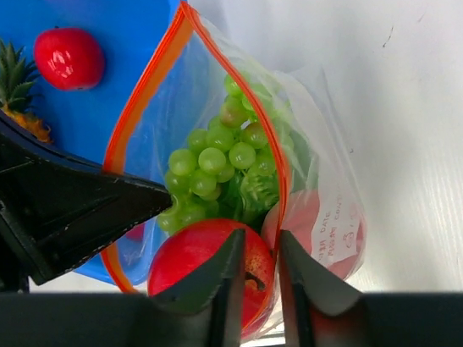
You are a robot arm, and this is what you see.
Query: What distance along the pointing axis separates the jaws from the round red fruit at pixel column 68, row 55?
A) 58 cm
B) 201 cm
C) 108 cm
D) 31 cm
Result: D
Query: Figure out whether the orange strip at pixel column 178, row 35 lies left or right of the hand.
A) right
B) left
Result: B
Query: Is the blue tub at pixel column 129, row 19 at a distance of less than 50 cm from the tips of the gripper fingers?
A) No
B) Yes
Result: B
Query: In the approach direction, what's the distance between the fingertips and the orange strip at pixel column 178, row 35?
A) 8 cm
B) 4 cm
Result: A
